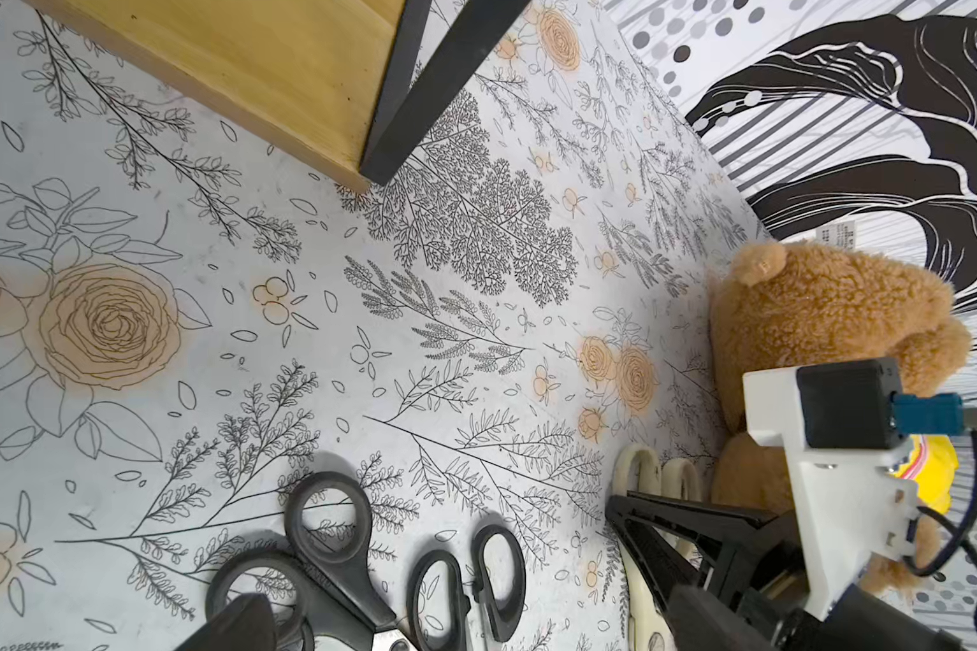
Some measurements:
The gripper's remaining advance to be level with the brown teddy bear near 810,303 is 20.3 cm.
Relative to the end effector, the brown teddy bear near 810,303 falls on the right.
